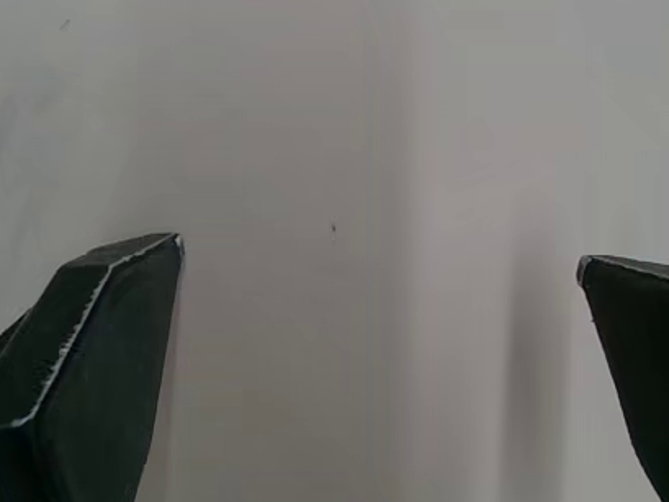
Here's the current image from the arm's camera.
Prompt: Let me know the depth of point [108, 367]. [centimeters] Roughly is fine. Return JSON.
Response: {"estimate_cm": 7}

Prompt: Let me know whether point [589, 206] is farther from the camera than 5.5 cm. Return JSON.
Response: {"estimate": true}

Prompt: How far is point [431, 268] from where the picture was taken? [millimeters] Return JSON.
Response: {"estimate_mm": 120}

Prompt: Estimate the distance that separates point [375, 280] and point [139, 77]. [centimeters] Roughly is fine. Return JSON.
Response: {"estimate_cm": 5}

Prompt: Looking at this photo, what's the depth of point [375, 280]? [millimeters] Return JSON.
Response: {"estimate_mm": 116}

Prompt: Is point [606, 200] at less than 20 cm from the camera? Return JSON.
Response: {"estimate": true}

